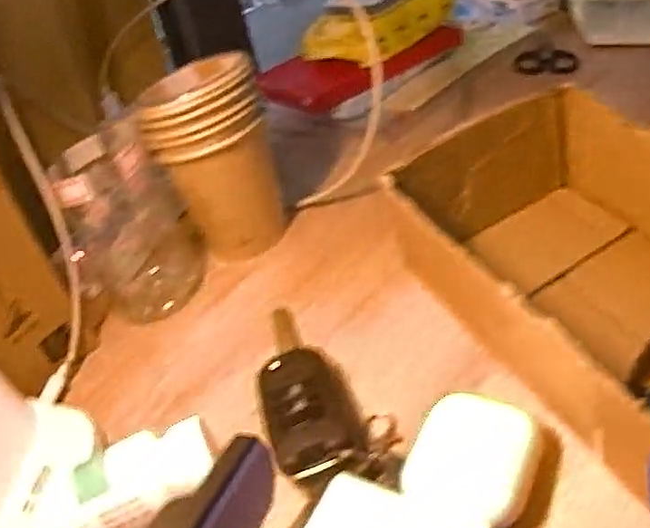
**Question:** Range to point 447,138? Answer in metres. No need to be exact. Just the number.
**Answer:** 0.26

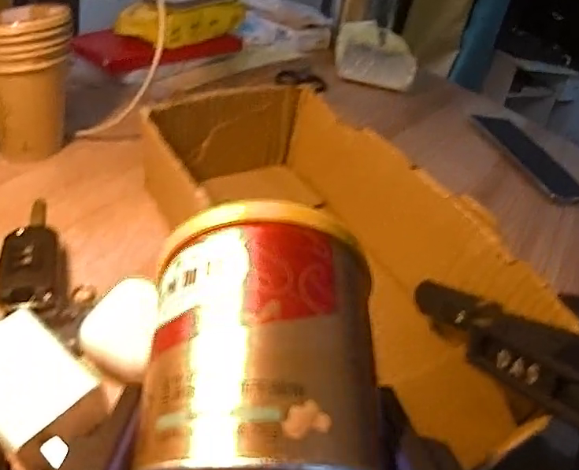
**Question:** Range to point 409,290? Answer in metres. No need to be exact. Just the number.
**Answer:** 0.29

